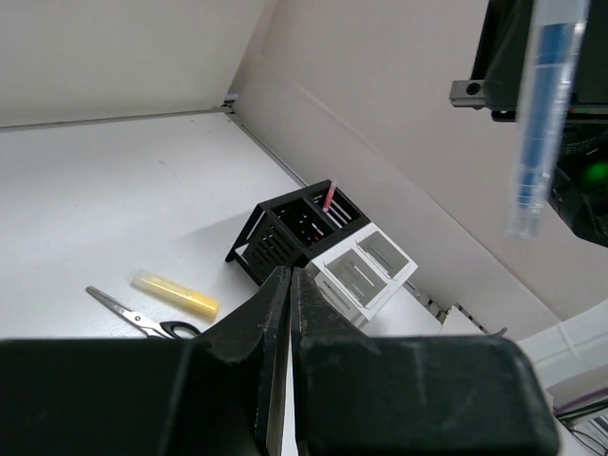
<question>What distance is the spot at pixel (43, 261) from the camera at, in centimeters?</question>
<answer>44</answer>
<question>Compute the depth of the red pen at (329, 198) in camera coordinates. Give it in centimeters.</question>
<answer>63</answer>
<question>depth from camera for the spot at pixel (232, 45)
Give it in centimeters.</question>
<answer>78</answer>
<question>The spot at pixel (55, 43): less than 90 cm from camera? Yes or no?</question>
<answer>yes</answer>
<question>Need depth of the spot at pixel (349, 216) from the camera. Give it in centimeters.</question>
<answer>64</answer>
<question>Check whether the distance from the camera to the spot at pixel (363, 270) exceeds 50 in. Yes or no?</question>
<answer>no</answer>
